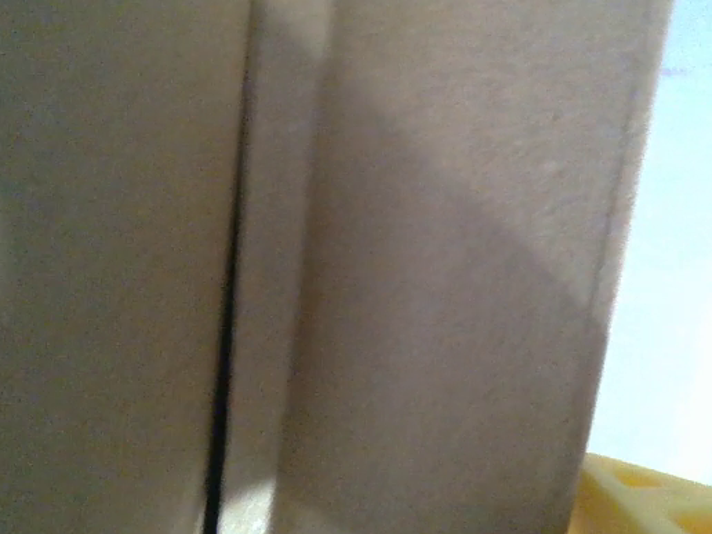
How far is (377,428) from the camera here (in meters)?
0.074

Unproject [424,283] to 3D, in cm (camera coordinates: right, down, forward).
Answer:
(0.9, 0.2, 7.0)

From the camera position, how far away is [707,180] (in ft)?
0.669

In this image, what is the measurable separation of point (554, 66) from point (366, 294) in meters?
0.035

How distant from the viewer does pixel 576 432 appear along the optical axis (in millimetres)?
70

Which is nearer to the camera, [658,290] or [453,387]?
[453,387]

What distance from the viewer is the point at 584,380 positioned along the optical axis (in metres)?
0.069

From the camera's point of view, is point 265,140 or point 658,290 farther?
point 658,290

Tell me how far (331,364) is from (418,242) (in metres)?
0.020

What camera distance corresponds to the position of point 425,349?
7.1 cm

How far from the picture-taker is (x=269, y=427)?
0.076 m

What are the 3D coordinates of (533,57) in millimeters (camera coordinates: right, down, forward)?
(21, -24, 63)

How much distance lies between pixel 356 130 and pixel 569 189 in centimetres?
2.7

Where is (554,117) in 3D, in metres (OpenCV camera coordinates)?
(0.023, -0.018, 0.064)

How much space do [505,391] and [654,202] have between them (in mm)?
173

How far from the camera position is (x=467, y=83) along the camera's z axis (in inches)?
2.55

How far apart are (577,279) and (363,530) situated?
0.150 feet

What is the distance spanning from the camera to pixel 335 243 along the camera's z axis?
0.071 meters

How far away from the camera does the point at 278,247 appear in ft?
0.236

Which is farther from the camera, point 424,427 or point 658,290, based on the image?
point 658,290
